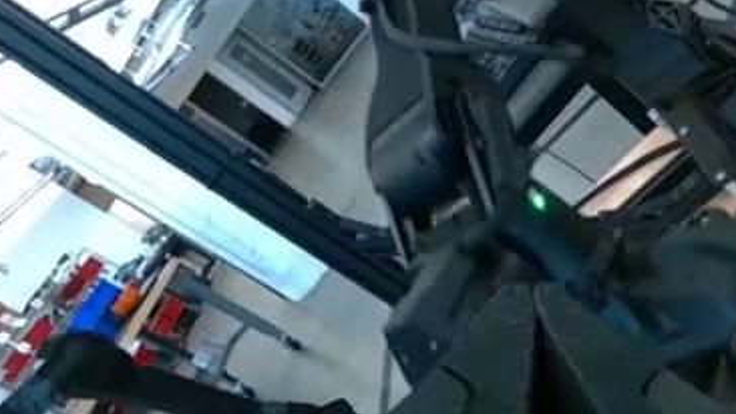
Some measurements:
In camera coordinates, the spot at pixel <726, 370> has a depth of 334 millimetres.
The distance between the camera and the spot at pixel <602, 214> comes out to 655 millimetres.
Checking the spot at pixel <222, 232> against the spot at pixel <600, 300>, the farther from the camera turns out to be the spot at pixel <222, 232>.
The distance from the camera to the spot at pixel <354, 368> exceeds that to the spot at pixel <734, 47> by 2738 millimetres.
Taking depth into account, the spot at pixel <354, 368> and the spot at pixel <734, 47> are 2926 millimetres apart.
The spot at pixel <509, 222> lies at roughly 300 millimetres from the camera.
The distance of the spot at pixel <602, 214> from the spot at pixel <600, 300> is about 369 millimetres.
